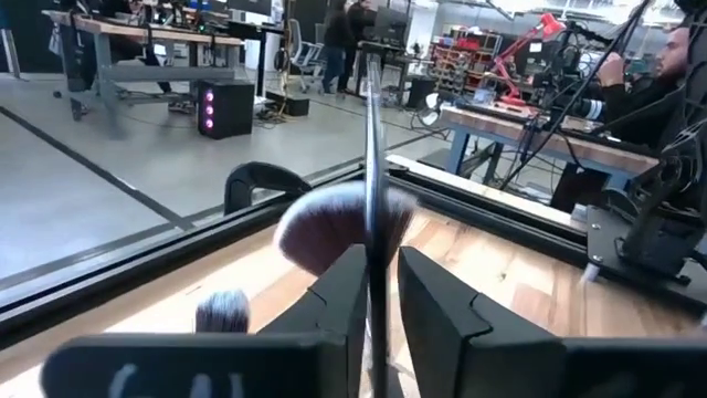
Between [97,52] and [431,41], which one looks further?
[431,41]

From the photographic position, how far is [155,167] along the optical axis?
2368 mm

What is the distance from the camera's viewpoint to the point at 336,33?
14.477ft

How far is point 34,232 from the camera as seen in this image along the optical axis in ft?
5.135

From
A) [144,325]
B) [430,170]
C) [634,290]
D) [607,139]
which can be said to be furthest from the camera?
[607,139]

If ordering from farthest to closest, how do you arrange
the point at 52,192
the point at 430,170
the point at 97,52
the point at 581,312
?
the point at 97,52 > the point at 52,192 > the point at 430,170 > the point at 581,312

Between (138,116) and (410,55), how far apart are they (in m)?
3.171

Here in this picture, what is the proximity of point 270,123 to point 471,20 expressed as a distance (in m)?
2.662

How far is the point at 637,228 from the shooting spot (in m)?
0.394

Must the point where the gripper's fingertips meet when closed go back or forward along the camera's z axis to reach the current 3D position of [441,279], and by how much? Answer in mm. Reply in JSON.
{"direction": "back", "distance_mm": 28}

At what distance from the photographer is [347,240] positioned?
0.451 ft

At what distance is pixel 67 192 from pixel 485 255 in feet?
7.452

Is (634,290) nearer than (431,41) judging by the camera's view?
Yes

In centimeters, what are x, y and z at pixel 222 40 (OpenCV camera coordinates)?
(-114.6, -139.0, 305.6)

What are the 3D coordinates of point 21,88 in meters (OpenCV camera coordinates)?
(-3.135, -1.060, 3.323)

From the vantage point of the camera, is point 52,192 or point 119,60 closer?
point 52,192

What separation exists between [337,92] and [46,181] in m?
3.606

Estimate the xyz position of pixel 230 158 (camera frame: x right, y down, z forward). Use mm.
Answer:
(-950, -328, 2702)

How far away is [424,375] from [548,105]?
1.511 metres

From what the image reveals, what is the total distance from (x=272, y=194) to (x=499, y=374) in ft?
1.300

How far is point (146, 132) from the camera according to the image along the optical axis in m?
2.920

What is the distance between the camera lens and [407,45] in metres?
4.575

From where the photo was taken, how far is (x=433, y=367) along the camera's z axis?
0.075 meters

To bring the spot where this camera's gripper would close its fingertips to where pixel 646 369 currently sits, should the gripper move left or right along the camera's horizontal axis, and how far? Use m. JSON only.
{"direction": "right", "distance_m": 0.019}

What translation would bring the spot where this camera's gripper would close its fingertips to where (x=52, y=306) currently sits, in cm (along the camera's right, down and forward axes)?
(-20.2, 4.7, 11.5)

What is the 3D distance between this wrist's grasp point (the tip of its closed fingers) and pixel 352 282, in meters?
0.034

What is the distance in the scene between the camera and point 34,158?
220.0 cm
